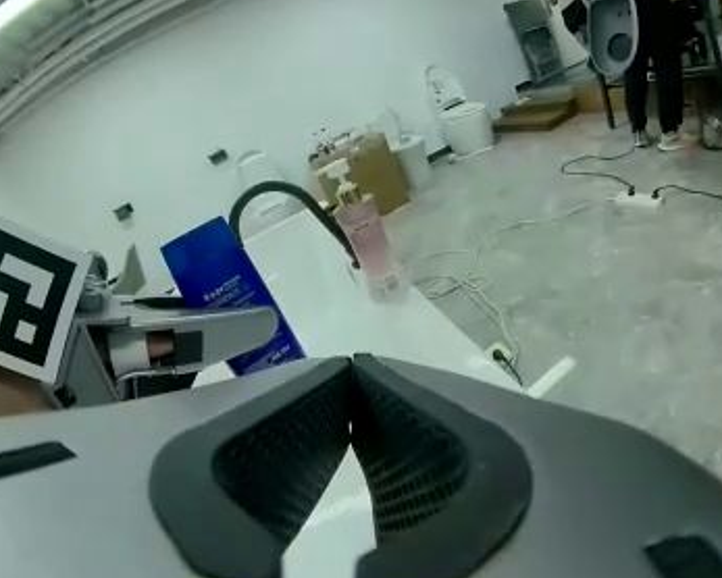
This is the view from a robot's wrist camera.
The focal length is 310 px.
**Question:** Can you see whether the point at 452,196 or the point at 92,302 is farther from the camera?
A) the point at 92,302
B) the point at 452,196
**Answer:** B)

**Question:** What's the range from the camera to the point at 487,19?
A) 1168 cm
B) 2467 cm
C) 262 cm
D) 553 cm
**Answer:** C)

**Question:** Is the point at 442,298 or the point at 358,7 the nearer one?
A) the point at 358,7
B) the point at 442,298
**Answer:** B)

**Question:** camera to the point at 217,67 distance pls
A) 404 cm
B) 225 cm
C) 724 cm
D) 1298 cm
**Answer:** B)

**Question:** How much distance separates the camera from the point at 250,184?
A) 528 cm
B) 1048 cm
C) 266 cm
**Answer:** C)

